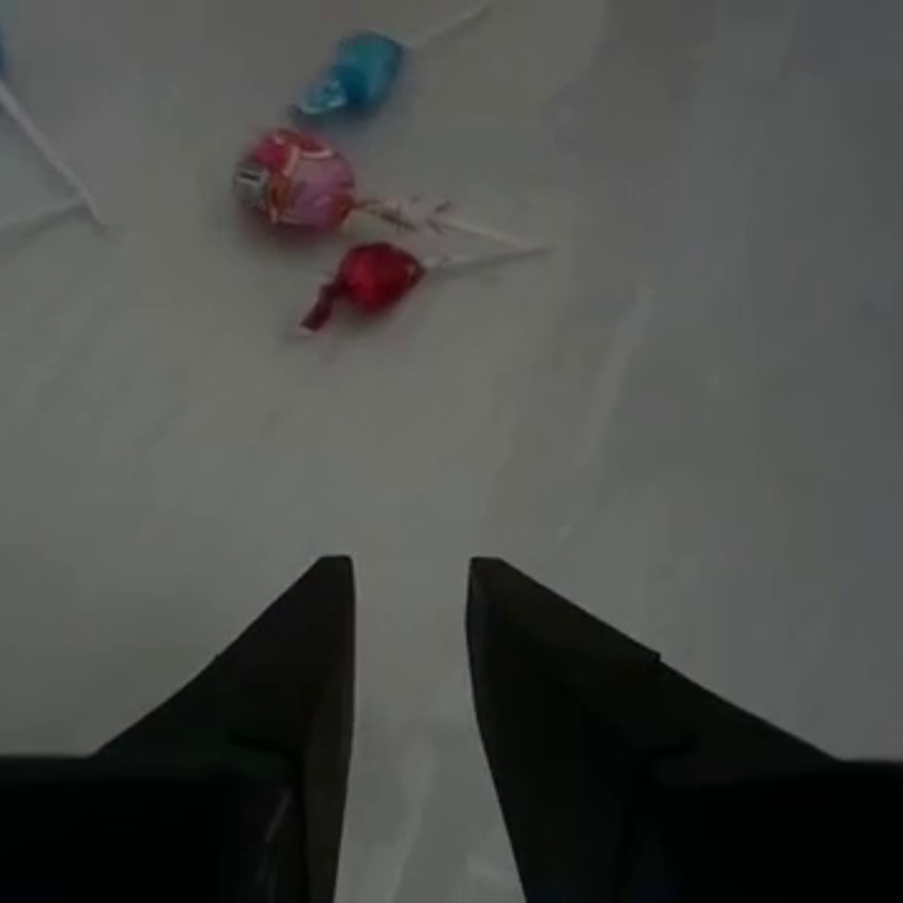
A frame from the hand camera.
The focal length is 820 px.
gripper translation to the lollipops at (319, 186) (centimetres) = 1.8 to the left, 5.0 up and 14.0 forward
